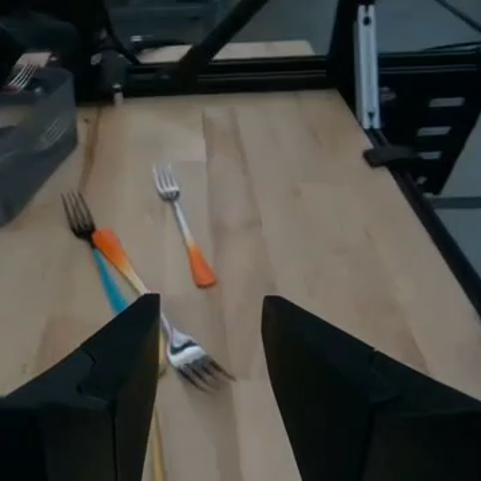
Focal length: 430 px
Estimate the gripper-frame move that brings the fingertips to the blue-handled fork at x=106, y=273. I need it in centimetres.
Move 7.5 cm left, 9.7 cm down and 24.8 cm forward.
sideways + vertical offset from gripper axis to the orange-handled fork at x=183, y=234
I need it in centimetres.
You'd move 0.8 cm left and 7.5 cm down.
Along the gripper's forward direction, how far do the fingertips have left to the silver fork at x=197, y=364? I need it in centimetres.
16.5 cm.
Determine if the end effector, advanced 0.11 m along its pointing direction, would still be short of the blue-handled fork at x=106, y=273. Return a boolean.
True
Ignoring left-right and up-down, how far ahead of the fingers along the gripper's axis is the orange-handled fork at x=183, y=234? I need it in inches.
Roughly 11.4 in ahead of the tips.
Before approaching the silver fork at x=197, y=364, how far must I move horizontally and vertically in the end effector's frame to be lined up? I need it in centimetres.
The alignment correction needed for the silver fork at x=197, y=364 in the gripper's own frame is 0.2 cm right and 13.1 cm down.
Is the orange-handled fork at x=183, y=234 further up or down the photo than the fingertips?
The orange-handled fork at x=183, y=234 is further up in the photo.
